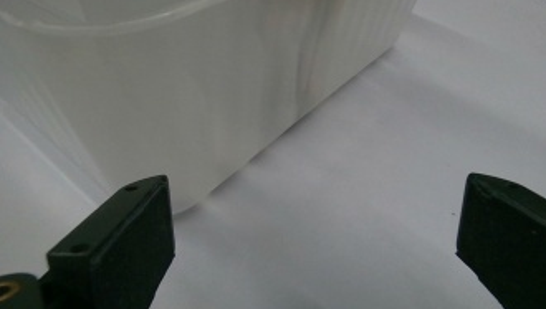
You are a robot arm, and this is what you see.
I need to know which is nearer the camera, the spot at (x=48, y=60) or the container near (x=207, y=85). spot at (x=48, y=60)
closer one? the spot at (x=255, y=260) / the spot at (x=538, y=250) spot at (x=538, y=250)
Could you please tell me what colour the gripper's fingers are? Black or very dark
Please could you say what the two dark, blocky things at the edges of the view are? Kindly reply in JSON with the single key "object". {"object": "gripper fingers"}
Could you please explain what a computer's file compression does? It encodes a file's data more compactly so that it takes up less storage space.
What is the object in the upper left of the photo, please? A white plastic container
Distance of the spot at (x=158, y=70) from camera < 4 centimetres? No.
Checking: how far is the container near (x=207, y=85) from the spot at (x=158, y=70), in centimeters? 2.0
